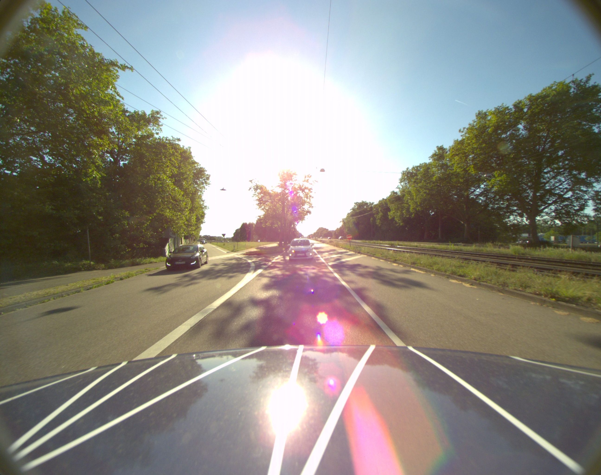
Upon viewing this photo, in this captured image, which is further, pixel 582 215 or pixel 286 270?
pixel 582 215

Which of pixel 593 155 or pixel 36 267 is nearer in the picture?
pixel 36 267

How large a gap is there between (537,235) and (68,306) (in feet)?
140

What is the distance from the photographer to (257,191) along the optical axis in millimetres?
33154

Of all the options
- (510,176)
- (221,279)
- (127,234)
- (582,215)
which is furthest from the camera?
(582,215)

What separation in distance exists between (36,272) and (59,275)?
84cm

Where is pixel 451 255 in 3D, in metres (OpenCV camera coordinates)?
(10.90, 1.15, 15.33)

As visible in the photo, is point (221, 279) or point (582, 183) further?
point (582, 183)

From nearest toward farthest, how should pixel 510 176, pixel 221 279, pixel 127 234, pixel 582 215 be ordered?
1. pixel 221 279
2. pixel 127 234
3. pixel 510 176
4. pixel 582 215

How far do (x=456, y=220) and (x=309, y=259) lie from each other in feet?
144

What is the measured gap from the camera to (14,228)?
11.9 meters

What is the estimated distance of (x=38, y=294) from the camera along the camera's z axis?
724 cm

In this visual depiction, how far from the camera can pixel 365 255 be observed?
1621 cm

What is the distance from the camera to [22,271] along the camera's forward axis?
10231 millimetres

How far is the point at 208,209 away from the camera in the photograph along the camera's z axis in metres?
67.7

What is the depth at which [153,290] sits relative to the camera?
756 cm

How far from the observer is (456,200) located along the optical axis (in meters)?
37.3

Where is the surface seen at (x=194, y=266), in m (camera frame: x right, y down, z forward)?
(-6.27, 1.55, 12.30)

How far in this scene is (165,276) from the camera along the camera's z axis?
1075 cm

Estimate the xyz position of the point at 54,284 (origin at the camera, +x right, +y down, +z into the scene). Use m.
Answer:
(-10.93, 1.95, 9.33)

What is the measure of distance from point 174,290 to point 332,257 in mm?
11902

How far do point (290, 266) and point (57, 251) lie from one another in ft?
46.7

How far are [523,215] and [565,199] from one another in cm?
543
